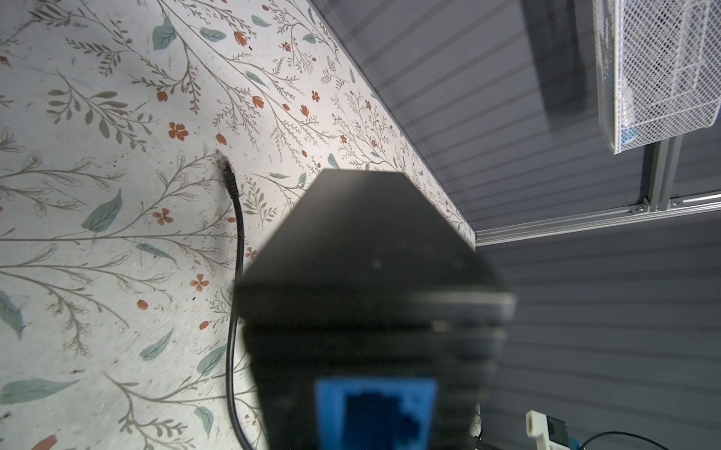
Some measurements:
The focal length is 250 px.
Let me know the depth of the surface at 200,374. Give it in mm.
about 221mm
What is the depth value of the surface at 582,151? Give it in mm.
about 597mm
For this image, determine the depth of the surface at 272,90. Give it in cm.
about 33.4cm
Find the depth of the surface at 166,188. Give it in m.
about 0.227m
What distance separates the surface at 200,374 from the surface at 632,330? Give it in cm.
about 89.4cm
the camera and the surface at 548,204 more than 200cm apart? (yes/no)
no
